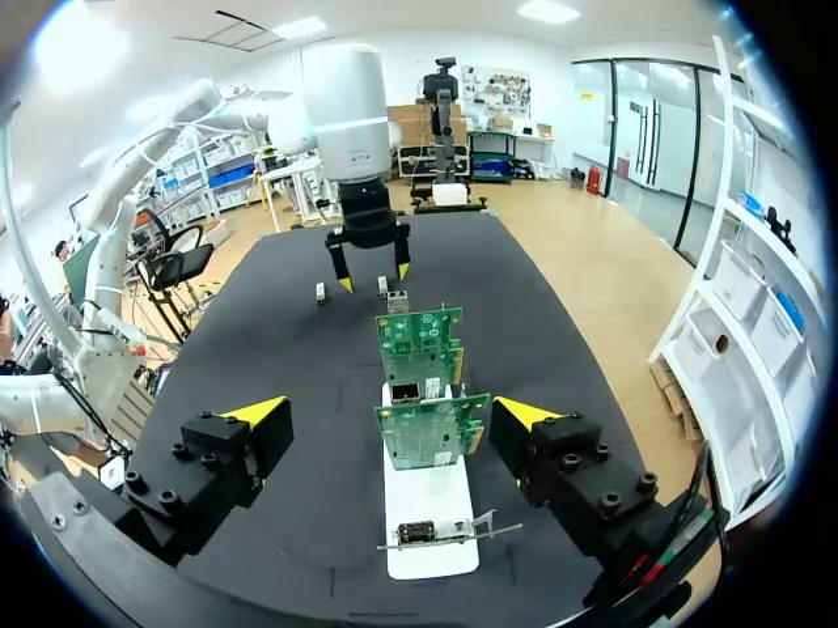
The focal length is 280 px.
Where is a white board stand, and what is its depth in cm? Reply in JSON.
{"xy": [432, 493], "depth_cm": 21.2}
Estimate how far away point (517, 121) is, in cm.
337.9
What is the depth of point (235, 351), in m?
0.383
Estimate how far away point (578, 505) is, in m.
0.042
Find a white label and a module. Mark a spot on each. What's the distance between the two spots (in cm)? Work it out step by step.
White label: at (432, 385), depth ≈ 25.7 cm
Module: at (420, 352), depth ≈ 22.6 cm
Difference across the image ≈ 4.0 cm
Depth difference = 25.7 − 22.6 = 3.1 cm
Distance = √(difference across the image² + depth difference²) = √(4.0² + 3.1²) = 5.1 cm
